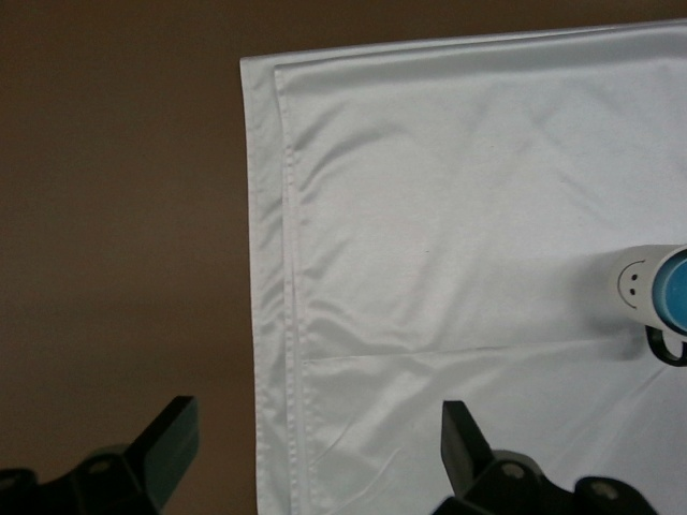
1. Using the camera on the wrist, should the hand be nudged up or down to point right at the cloth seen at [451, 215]?
(A) up
(B) down
A
2. What direction, left or right, puts the gripper in line with the mug?
(A) left
(B) right
B
3. Up-down offset from the TCP line to the mug, per the wrist camera?
up: 2.0 cm
4. Quick check: fingertips to the cloth, along the approach axis, how far?
(A) 54.5 cm
(B) 33.2 cm
B
5. How far do I need to slide sideways to line up with the cloth?
(A) left: 13.2 cm
(B) right: 13.2 cm
B
6. Depth reading at the mug?
(A) 19.9 cm
(B) 41.1 cm
B
